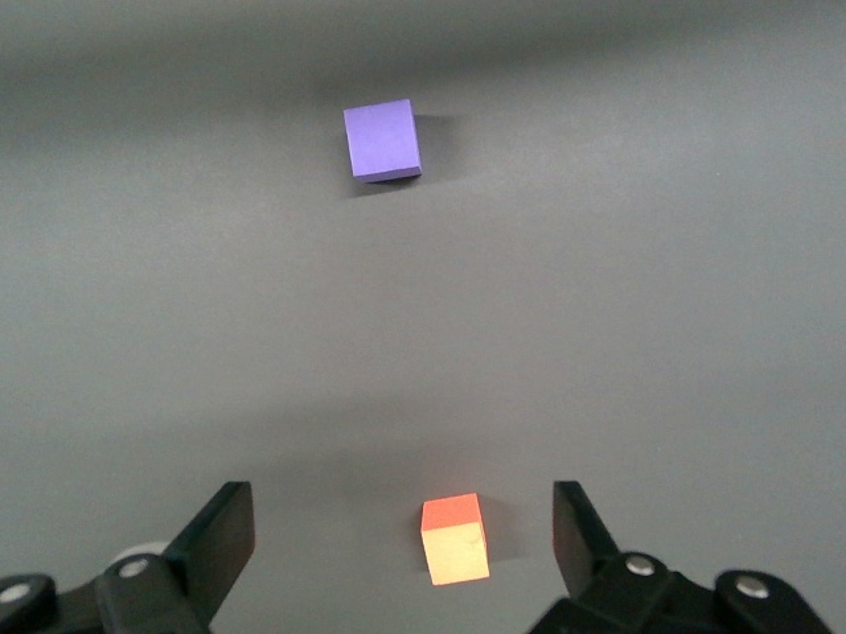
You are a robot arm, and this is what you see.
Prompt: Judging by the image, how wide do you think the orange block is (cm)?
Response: 6.3 centimetres

